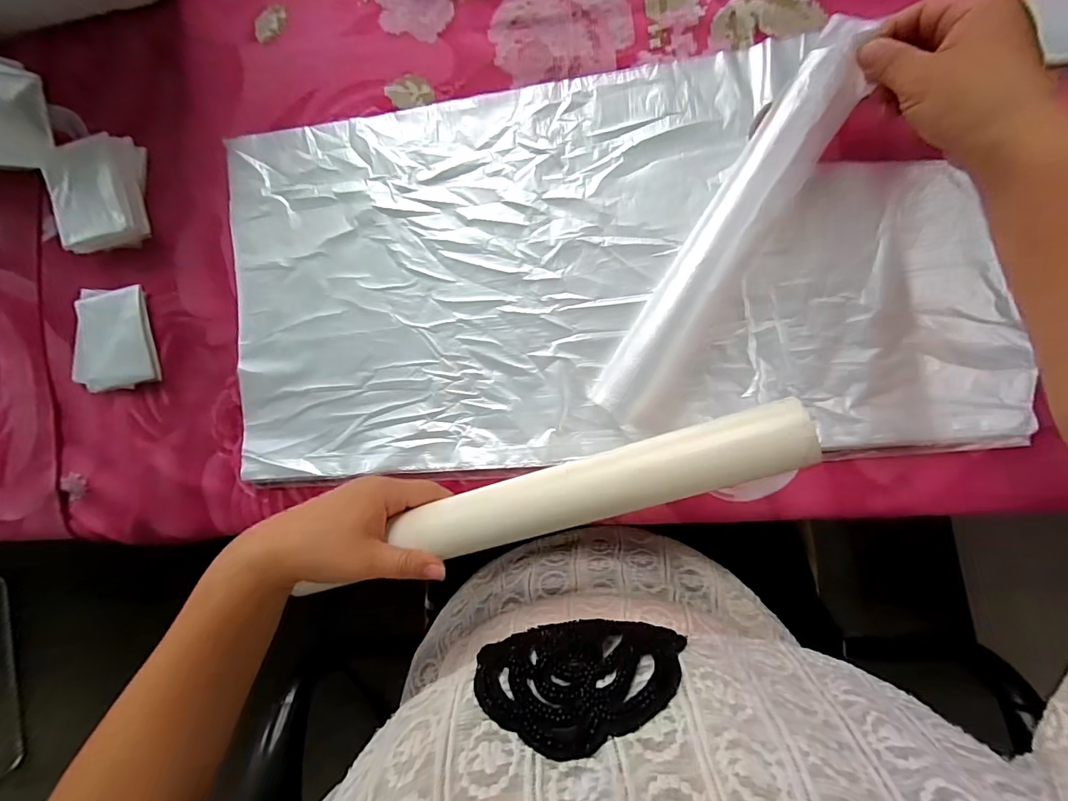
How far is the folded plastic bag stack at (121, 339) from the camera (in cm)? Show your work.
Endpoints: (117, 288), (117, 390)
Real size ~ 9.1 cm
Size in the image = 390 - 288 = 102 px
Focal length ~ 460 px
Depth = focal length * real size / size in the image = 460 * 9.1 / 102 = 41.0 cm
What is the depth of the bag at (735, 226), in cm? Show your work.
Endpoints: (860, 18), (620, 427)
Real size ~ 32.6 cm
Size in the image = sqrt((860 - 620)**2 + (427 - 18)**2) = 474 px
Depth = focal length * real size / size in the image = 460 * 32.6 / 474 = 31.6 cm
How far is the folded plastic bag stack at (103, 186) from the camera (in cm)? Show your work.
Endpoints: (96, 134), (96, 252)
Real size ~ 10.3 cm
Size in the image = 252 - 134 = 118 px
Depth = focal length * real size / size in the image = 460 * 10.3 / 118 = 40.2 cm
